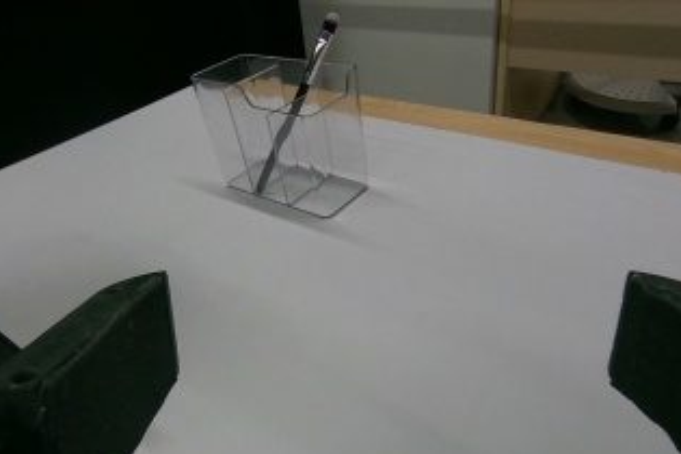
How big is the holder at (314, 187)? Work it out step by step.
Physical size ~ 12.4 cm
Edge pixels: (272, 58), (288, 206)
Apparent size = sqrt((288 - 272)**2 + (206 - 58)**2) = 149 px
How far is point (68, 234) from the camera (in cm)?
39.9
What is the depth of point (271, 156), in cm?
36.1
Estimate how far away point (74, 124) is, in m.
1.101
